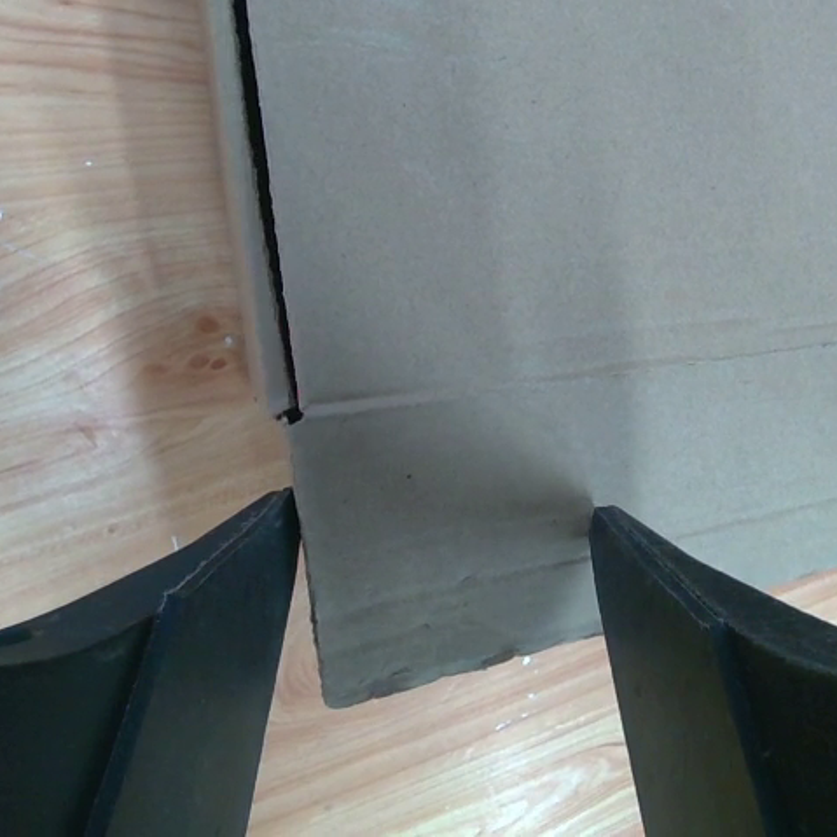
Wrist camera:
Right now, the plain brown cardboard mailer box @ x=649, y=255 is 8 centimeters from the gripper tips.
